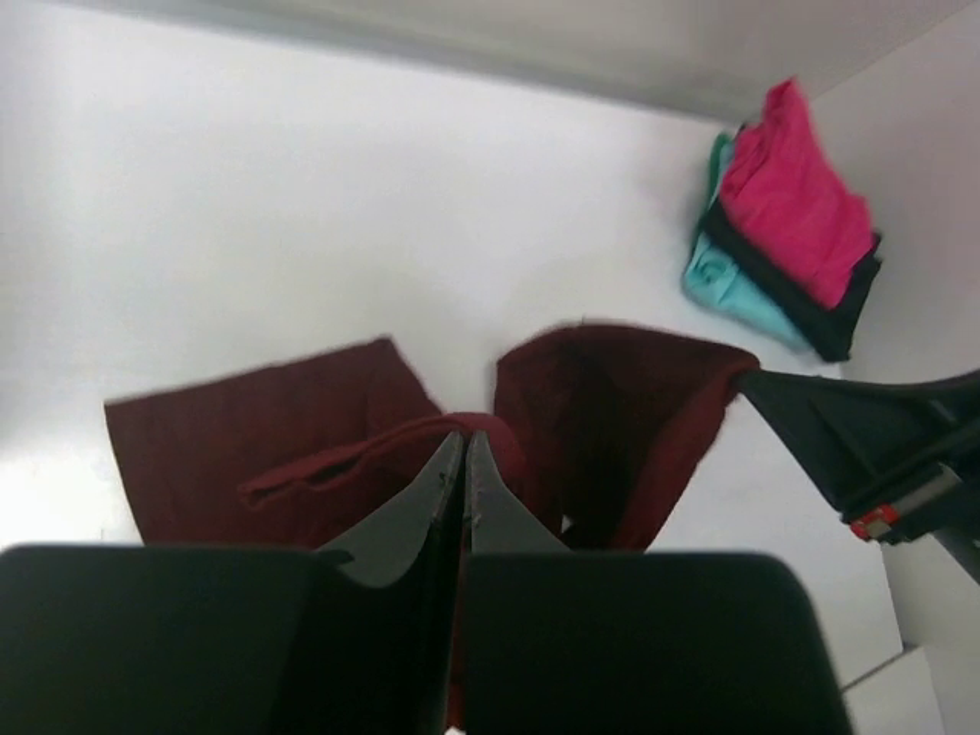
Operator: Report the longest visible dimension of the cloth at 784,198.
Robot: 21.5 cm
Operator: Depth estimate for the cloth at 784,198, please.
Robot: 62.4 cm
